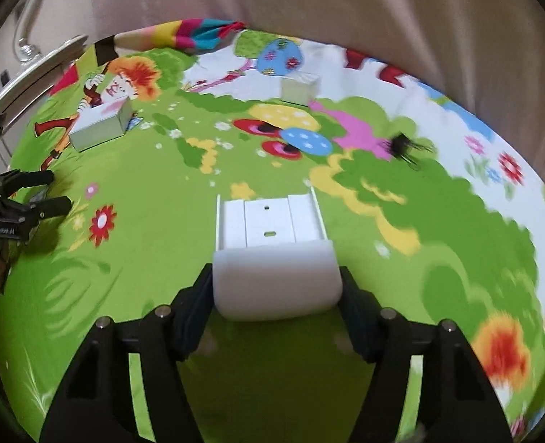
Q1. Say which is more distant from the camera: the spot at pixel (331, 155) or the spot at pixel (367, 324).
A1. The spot at pixel (331, 155).

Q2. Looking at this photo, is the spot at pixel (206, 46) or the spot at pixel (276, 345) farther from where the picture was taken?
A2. The spot at pixel (206, 46).

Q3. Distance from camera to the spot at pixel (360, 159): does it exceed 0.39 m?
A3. No.

